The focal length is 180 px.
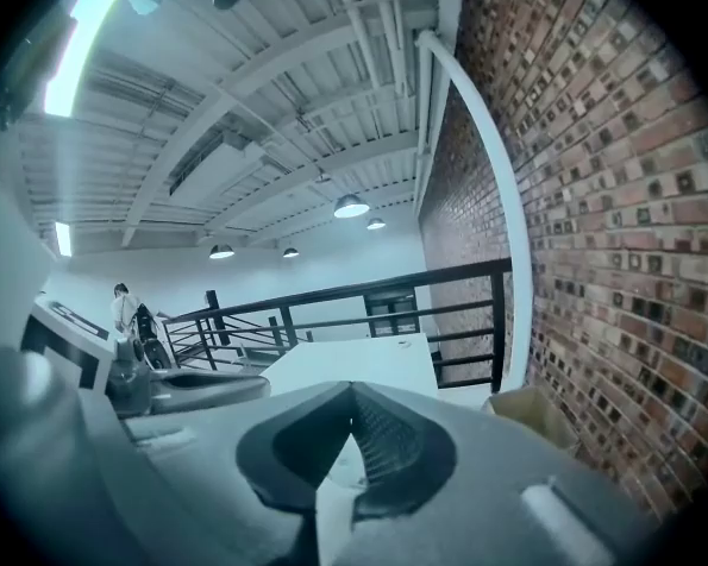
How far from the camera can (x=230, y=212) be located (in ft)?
10.655

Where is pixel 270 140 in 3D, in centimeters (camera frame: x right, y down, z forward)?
(-90.5, -157.2, 160.0)

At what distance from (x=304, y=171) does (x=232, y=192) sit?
4.608 feet

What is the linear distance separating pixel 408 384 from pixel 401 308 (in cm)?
633.8

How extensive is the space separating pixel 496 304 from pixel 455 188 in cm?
143.9

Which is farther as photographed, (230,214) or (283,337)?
(283,337)

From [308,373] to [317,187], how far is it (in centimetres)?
398.8

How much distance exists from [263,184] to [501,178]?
354.5 cm

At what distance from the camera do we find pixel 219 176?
184.2 centimetres

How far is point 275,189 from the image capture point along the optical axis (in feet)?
9.511

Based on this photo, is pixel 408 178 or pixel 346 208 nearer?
pixel 346 208

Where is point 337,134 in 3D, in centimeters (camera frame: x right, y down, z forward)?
(-23.1, -209.7, 215.8)

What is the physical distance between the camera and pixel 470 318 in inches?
75.82

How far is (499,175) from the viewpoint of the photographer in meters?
0.626

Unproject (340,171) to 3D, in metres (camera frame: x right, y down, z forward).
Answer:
(-0.210, -1.818, 2.699)

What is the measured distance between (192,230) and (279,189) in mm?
2826

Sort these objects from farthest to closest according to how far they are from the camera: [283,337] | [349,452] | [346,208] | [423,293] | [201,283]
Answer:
[423,293]
[283,337]
[201,283]
[346,208]
[349,452]

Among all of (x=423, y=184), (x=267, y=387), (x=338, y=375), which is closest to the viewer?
(x=267, y=387)

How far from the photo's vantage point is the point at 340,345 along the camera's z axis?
0.754m

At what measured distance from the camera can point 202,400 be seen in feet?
0.277

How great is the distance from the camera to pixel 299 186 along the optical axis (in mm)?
2834

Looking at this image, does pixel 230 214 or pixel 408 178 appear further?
pixel 408 178

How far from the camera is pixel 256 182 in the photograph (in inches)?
108.88
